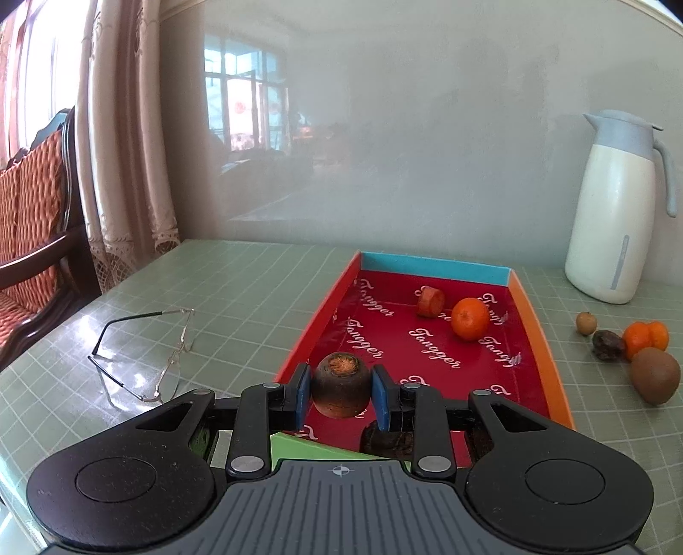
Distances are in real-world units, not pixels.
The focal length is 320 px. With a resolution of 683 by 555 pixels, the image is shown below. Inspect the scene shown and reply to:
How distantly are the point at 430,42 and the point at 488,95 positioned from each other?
0.121 meters

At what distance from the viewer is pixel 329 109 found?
0.452m

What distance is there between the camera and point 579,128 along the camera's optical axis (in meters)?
0.341

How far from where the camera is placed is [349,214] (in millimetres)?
524

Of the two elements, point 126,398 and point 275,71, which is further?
point 275,71

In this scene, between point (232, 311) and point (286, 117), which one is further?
point (286, 117)

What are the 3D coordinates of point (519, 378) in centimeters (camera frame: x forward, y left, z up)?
(22.5, -14.5, -6.8)

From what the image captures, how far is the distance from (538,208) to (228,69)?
590 millimetres

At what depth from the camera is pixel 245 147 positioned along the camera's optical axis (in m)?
0.518

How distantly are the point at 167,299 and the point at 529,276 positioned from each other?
0.498 metres

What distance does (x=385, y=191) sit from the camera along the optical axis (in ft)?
1.608

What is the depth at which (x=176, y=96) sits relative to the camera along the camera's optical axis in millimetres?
498

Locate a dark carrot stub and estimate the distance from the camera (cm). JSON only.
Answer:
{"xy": [340, 384], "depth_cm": 12.3}

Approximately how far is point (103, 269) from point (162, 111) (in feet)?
1.171

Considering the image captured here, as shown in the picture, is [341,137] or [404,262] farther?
[341,137]

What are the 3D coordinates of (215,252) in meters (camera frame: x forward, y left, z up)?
(0.509, 0.213, 0.074)

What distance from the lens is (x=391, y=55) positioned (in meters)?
0.384

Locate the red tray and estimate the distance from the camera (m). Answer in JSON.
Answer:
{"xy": [542, 342], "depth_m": 0.191}

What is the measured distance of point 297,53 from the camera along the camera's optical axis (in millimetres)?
415
